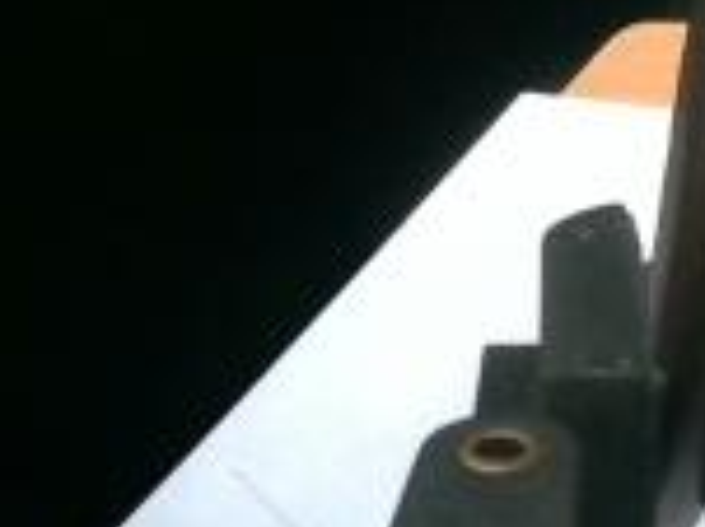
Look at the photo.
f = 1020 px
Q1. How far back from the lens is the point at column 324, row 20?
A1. 130.3 cm

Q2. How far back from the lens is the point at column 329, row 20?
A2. 130.4 cm

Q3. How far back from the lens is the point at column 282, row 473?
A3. 54.9 cm

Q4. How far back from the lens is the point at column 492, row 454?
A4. 7.3 cm

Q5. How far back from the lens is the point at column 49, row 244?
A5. 123.4 cm

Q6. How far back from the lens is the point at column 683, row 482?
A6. 8.3 cm

